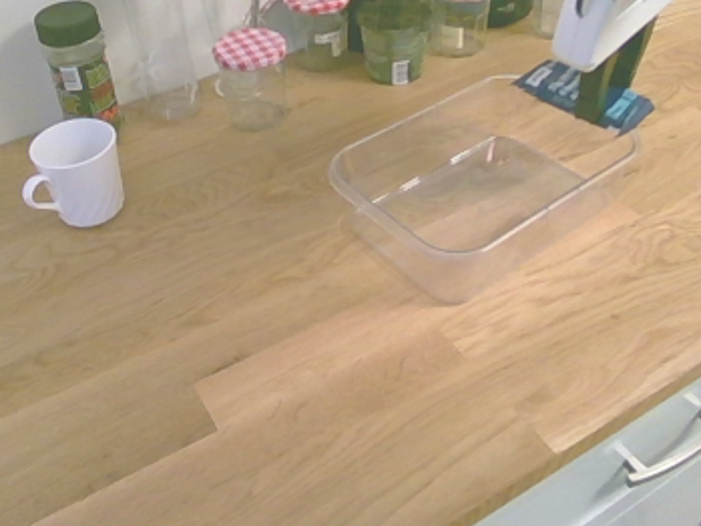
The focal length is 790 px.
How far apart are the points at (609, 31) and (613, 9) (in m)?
0.022
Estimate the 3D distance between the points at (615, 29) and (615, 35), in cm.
0.8
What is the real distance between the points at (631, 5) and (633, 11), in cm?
1.1
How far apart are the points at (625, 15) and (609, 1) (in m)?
0.044
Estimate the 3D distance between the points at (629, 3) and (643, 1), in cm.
2.3
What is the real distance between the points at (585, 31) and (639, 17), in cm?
7.4
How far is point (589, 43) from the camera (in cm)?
59.8
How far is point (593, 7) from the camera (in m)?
0.584
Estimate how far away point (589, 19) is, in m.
0.590
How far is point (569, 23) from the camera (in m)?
0.603
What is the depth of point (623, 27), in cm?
62.1
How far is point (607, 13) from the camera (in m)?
0.583
